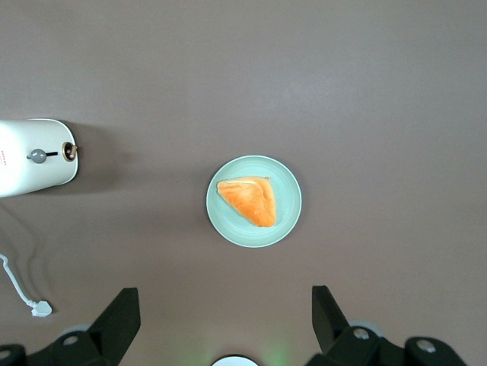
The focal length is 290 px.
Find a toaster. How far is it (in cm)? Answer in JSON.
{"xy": [19, 171], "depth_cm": 47.1}
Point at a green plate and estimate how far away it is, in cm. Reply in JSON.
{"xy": [285, 221], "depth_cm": 63.3}
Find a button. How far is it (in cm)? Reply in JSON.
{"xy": [36, 155], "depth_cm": 47.8}
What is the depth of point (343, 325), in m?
0.10
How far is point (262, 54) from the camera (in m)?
0.58
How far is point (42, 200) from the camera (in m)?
0.65
